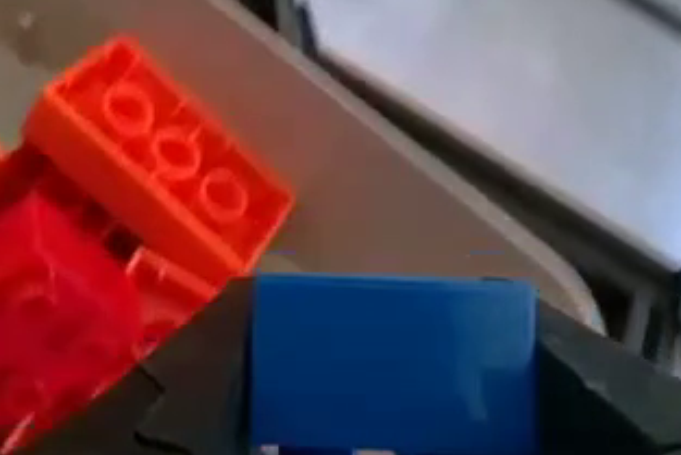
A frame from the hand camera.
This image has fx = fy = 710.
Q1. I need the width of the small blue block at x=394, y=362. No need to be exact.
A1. 2 cm.

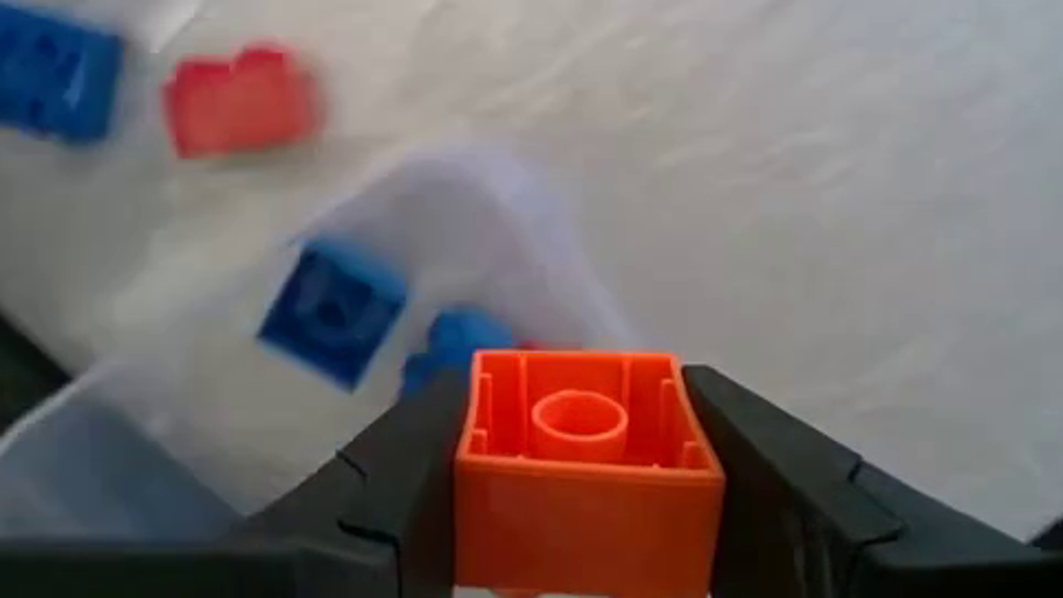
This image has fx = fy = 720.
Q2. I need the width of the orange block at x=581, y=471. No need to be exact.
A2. 3 cm.

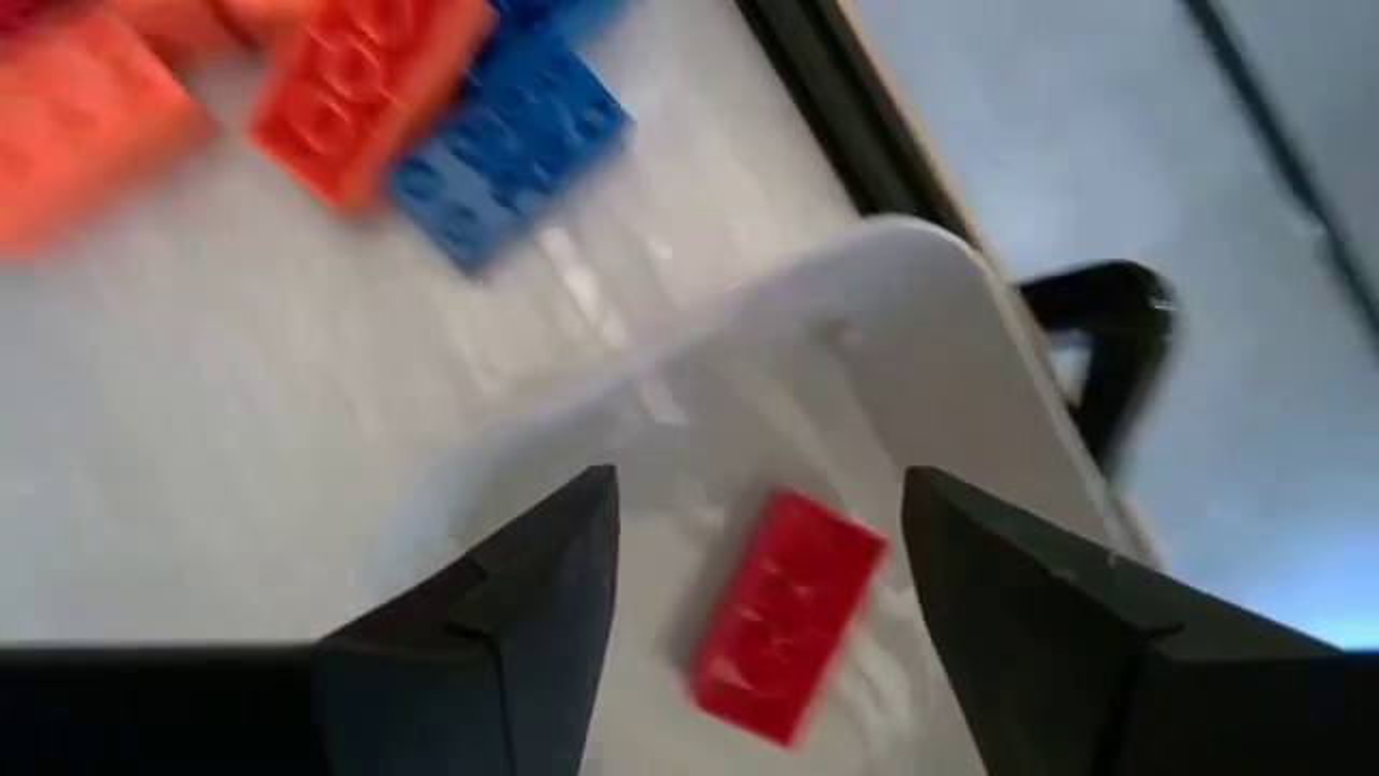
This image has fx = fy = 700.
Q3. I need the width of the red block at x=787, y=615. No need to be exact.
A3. 4 cm.

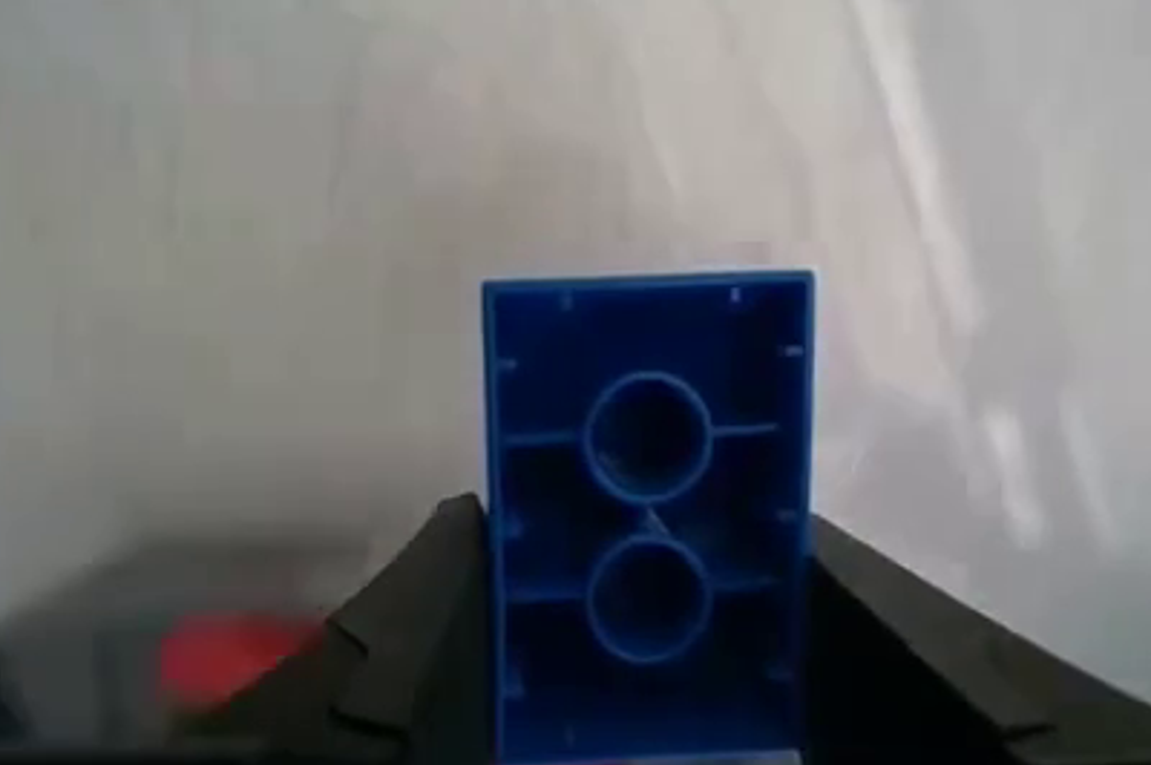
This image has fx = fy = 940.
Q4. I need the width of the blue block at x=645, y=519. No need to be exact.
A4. 3 cm.

